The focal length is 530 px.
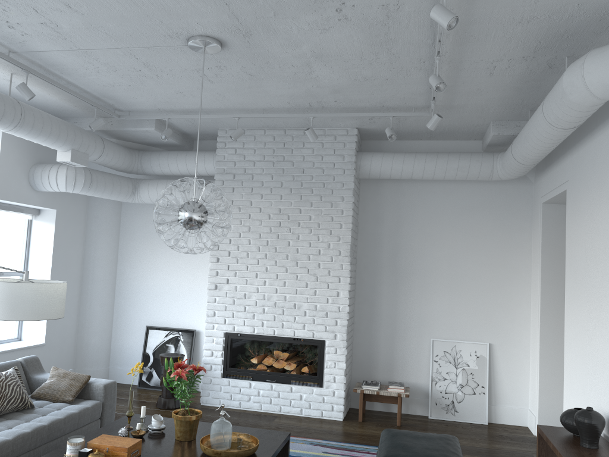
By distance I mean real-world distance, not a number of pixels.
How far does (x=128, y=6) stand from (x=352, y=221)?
3.27 metres

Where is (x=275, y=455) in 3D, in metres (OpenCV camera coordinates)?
(-0.19, 1.49, 3.47)

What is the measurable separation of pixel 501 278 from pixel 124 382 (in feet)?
16.0

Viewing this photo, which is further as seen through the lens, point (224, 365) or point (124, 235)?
point (124, 235)

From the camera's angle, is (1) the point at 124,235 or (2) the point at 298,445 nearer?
(2) the point at 298,445

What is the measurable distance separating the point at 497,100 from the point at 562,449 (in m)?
2.97

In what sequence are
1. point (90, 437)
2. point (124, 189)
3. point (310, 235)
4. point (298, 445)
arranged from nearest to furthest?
point (90, 437) < point (298, 445) < point (310, 235) < point (124, 189)

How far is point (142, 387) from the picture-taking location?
6.64 metres

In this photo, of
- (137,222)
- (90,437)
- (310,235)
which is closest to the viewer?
(90,437)

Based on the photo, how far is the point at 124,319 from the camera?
6.95 meters

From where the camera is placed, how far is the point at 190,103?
17.5ft

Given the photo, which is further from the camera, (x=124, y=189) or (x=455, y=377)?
(x=124, y=189)

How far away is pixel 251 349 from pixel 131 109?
2.95 m

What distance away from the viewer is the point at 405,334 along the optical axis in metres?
6.20

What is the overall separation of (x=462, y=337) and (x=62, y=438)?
4.21 meters

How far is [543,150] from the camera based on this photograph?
436 centimetres

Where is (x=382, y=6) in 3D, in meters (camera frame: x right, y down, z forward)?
(0.47, -1.35, 3.20)

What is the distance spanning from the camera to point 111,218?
22.8ft

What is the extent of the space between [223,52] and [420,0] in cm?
159

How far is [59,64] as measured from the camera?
445cm

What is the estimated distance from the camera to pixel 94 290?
6.82 m

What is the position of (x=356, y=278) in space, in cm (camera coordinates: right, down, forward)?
(63, 60, 637)

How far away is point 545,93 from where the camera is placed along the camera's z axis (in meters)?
4.53
